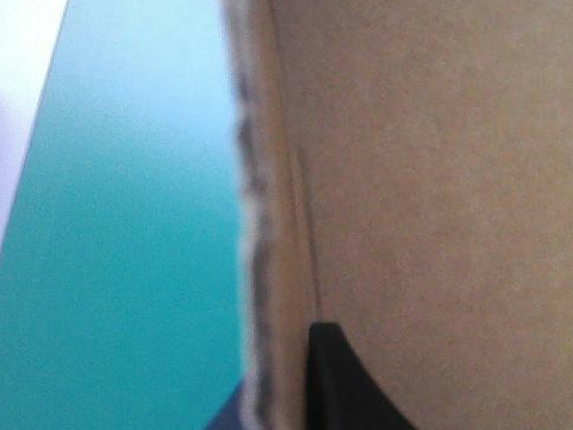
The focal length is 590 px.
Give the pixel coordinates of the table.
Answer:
(124, 253)

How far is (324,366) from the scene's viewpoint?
9.7cm

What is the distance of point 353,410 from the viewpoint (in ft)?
0.27

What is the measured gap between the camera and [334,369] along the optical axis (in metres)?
0.10

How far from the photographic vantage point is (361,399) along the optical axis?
87 mm
